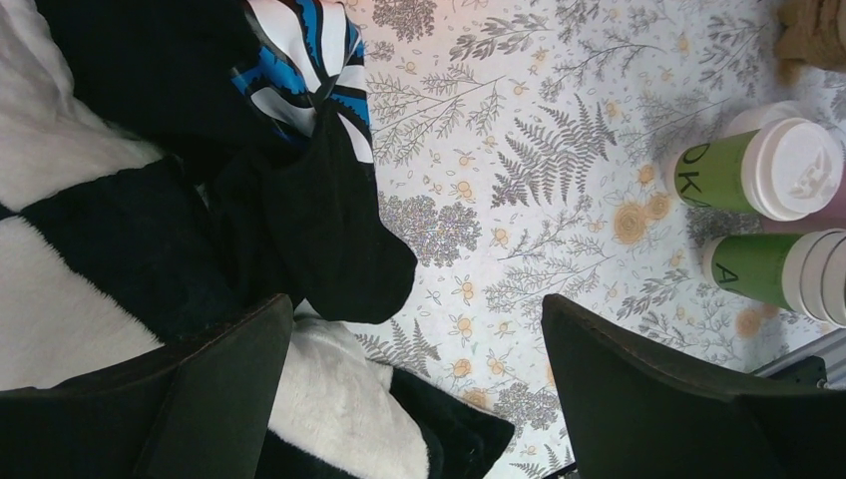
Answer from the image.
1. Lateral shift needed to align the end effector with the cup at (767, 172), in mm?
To be in line with the cup at (767, 172), the fingertips should slide 290 millimeters right.
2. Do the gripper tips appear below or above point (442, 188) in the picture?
The gripper tips appear below point (442, 188) in the picture.
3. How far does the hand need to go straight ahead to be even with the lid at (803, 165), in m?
Along the gripper's pointing direction, the lid at (803, 165) lies ahead of the fingertips by 0.205 meters.
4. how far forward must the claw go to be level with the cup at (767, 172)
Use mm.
Along the gripper's pointing direction, the cup at (767, 172) lies ahead of the fingertips by 194 millimeters.
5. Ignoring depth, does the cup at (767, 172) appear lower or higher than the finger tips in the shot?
In the shot, the cup at (767, 172) appears higher than the finger tips.
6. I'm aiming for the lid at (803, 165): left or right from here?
To line up with the lid at (803, 165), the gripper must shift right.
